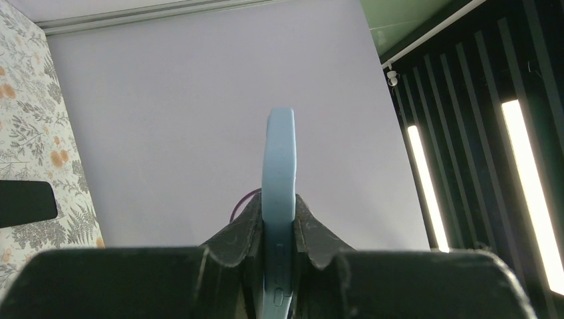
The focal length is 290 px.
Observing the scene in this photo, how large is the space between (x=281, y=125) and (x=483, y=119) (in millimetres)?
2253

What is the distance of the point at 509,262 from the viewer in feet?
6.646

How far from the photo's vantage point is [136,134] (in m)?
0.805

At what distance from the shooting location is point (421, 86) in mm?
2368

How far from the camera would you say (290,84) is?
88.9 centimetres

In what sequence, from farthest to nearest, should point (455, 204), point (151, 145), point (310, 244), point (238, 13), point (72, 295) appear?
point (455, 204) > point (238, 13) > point (151, 145) > point (310, 244) > point (72, 295)

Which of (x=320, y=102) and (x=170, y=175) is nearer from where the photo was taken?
(x=170, y=175)

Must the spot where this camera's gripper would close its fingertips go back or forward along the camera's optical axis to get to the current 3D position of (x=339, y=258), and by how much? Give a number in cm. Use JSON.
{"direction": "back", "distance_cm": 11.2}

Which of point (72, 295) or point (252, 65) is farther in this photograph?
point (252, 65)

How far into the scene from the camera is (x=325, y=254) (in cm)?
7.2

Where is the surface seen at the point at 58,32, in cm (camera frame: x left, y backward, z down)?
(60.9, -76.8, -35.4)

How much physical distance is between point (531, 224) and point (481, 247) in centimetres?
56.4

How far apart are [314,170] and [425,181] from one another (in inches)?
85.24

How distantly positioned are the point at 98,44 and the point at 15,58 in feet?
0.777

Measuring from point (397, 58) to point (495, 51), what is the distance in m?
0.745

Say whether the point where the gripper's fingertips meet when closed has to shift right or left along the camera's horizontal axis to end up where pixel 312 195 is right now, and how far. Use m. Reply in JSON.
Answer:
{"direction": "right", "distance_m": 0.091}

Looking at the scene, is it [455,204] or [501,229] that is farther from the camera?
[455,204]

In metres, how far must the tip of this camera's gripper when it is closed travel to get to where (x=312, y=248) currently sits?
0.074

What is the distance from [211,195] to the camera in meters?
0.835

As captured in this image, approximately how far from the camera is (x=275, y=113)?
12.5cm

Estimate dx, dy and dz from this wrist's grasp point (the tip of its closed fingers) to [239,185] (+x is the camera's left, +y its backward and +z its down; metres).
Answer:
(0.127, -0.701, 0.048)

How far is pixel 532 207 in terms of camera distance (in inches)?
67.12

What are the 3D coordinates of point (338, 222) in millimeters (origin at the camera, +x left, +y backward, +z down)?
(-171, -893, 187)

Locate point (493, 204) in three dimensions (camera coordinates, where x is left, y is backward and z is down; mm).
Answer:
(-1529, -2055, 304)

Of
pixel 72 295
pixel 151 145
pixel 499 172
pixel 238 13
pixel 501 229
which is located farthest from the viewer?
pixel 501 229

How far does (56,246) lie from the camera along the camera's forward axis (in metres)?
0.551

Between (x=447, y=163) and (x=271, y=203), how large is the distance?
8.763ft
